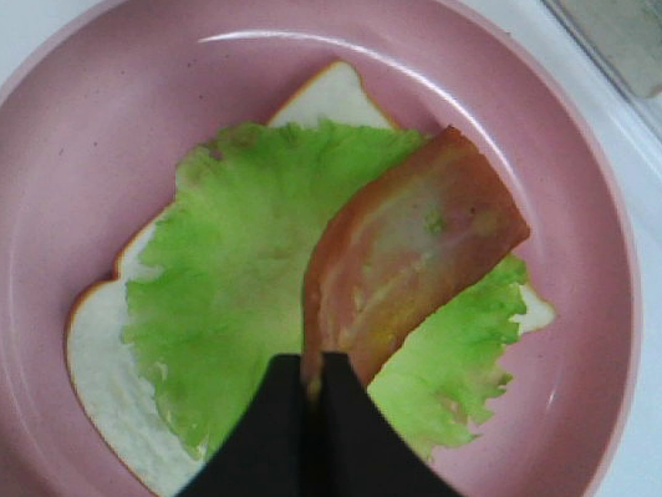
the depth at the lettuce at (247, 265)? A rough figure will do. 0.18 m
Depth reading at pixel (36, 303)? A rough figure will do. 0.19 m
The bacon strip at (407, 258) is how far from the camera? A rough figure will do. 0.17 m
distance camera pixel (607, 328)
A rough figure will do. 0.20 m
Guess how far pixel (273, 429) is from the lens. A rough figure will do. 0.09 m
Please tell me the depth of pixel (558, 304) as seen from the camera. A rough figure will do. 0.21 m
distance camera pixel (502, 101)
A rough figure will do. 0.21 m
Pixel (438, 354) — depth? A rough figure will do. 0.19 m
